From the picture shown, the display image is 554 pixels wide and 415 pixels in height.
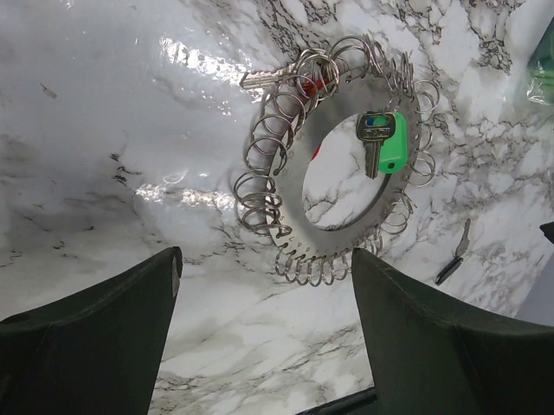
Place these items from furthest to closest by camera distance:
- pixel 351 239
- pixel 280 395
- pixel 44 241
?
pixel 280 395
pixel 351 239
pixel 44 241

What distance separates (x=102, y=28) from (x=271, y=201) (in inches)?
4.66

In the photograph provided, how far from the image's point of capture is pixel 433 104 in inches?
10.23

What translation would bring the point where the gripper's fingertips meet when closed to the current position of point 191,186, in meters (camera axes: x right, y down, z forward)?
(-0.038, -0.032, 0.023)

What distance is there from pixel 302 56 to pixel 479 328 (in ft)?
0.517

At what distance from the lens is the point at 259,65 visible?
166 millimetres

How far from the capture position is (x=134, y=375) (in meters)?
0.102

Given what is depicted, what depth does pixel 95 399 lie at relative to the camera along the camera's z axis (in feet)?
0.267

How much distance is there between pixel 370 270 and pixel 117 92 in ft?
0.397

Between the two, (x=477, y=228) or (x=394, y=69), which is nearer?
(x=394, y=69)

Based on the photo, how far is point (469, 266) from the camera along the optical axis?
17.81 inches

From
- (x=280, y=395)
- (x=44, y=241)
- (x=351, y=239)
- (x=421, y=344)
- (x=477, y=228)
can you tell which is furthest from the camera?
(x=477, y=228)

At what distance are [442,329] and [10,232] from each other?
0.157 meters

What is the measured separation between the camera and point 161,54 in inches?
5.52

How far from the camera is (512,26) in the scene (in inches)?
10.94

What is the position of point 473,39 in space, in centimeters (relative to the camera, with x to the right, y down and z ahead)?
(14.8, -13.2, 25.6)

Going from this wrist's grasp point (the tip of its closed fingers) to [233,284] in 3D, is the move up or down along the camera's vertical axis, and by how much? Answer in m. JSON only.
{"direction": "down", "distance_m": 0.028}

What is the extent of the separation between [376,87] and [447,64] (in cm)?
7.8

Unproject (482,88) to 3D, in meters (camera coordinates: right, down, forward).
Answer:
(0.176, -0.107, 0.290)

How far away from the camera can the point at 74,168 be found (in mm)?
139

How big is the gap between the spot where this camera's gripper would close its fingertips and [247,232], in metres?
0.059

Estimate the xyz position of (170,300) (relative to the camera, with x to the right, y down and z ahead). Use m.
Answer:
(-0.044, 0.036, 0.135)

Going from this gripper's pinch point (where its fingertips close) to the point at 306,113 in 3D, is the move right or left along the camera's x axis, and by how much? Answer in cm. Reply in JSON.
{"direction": "right", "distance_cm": 2.2}

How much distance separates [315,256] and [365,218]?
0.052 meters

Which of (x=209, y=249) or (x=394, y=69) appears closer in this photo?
(x=209, y=249)

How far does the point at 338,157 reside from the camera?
0.225 metres

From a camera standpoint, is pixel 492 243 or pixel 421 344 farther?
pixel 492 243
